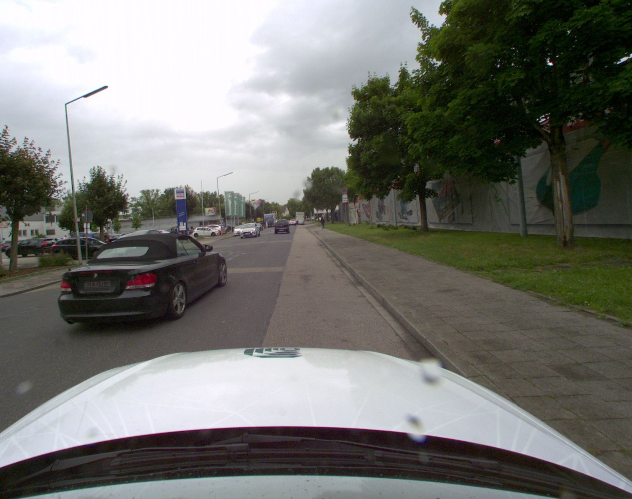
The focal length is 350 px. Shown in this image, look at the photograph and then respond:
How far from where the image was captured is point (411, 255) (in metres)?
11.4

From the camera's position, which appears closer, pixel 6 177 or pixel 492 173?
pixel 492 173

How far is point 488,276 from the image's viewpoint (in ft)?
23.8

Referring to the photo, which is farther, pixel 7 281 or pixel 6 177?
pixel 6 177

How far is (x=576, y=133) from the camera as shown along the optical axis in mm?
11815

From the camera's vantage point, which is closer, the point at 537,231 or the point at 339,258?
the point at 339,258

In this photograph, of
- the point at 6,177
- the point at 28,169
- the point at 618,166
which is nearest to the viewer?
the point at 618,166

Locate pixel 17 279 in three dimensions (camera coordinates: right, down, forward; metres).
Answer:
(-12.06, 1.25, 12.55)

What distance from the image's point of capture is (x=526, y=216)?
1485 cm

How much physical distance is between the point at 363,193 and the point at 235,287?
1360cm

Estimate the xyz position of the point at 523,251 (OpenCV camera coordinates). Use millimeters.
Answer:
(5244, -7, 9864)

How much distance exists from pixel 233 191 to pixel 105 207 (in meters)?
32.5

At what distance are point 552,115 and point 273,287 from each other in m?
8.05

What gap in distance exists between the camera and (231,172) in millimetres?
47357

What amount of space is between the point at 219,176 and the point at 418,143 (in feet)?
136

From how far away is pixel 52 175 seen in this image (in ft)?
49.9

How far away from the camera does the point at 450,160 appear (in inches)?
419

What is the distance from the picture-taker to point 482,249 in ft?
35.1

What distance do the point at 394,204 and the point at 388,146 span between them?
506 inches

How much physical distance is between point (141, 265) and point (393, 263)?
23.8 ft

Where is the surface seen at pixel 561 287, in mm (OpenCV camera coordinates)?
(3598, 523, 5836)

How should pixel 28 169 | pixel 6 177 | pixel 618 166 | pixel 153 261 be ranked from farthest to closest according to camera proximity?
pixel 28 169, pixel 6 177, pixel 618 166, pixel 153 261

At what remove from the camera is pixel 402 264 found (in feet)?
32.3
